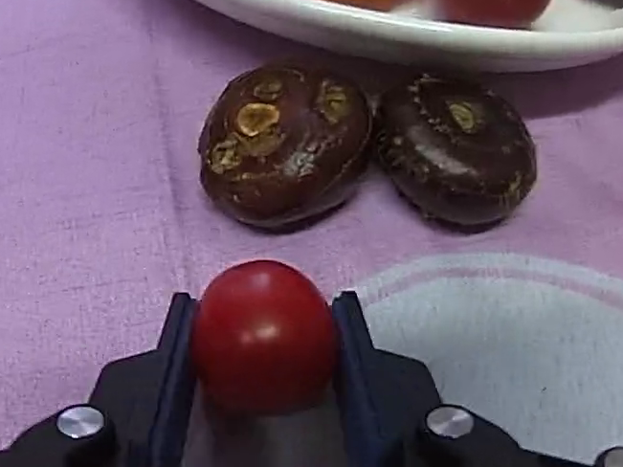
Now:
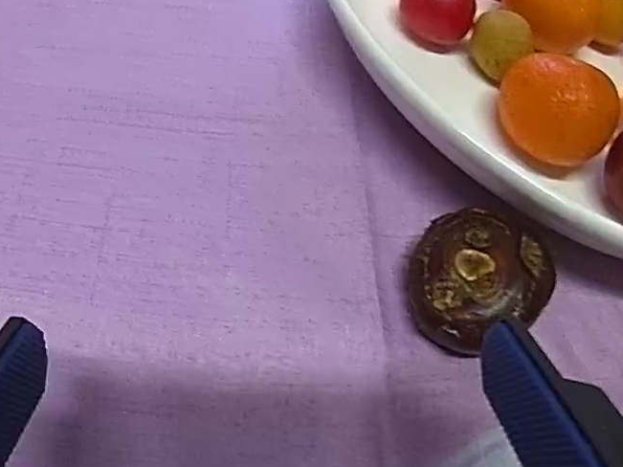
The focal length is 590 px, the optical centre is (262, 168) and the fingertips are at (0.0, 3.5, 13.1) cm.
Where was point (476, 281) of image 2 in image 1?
[258, 136]
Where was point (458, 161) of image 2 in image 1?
[254, 20]
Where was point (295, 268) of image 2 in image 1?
[80, 168]
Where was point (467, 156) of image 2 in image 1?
[261, 12]
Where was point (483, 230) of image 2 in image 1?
[276, 81]
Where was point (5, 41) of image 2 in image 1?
out of view
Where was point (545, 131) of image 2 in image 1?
out of view
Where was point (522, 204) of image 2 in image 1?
[337, 44]
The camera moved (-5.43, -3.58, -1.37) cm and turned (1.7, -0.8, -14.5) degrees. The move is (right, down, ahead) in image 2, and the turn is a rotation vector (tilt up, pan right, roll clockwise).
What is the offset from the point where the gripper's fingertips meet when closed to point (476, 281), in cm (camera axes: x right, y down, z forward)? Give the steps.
In image 1: (258, 136)
Lens distortion: large, but it has little effect on this depth
Without the rotation = (258, 136) rotated by (-1.7, 0.8, 14.5) degrees = (272, 154)
Parallax in x = 272 - 476 = -204 px
Pixels from centre = 272 - 262 = 10 px
Depth = (focal length · move right - pixels from centre · move ahead) / parallax = (590 · (-5.43) - 10 · (-1.37)) / (-204) = (-3203.7 - (-13.7)) / (-204) = -3190 / (-204) = 15.6 cm
Right of the camera ≈ 6.0 cm
Down from the camera ≈ 3.2 cm
From the fingertips = (right, down, depth) - fingertips = (6.0, 3.2, 15.6) - (0.0, 3.5, 13.1) = (6.0, -0.3, 2.5) cm
Is that point where the fingertips would close? no
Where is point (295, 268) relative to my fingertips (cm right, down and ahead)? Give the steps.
In image 1: (80, 168)
Lens distortion: small
Without the rotation = (80, 168) rotated by (-1.7, 0.8, 14.5) degrees = (93, 141)
Parallax in x = 93 - 295 = -202 px
Pixels from centre = 93 - 262 = -169 px
Depth = (focal length · move right - pixels from centre · move ahead) / parallax = (590 · (-5.43) - (-169) · (-1.37)) / (-202) = (-3203.7 - 231.53) / (-202) = -3435.23 / (-202) = 17.0 cm
Right of the camera = (x - centre x) · depth / focal length = (295 - 262) · 17.0 / 590 = 1.0 cm
Down from the camera = (y - centre y) · depth / focal length = (268 - 168) · 17.0 / 590 = 2.9 cm
From the fingertips = (right, down, depth) - fingertips = (1.0, 2.9, 17.0) - (0.0, 3.5, 13.1) = (1.0, -0.6, 3.9) cm
Is that point where the fingertips would close? no
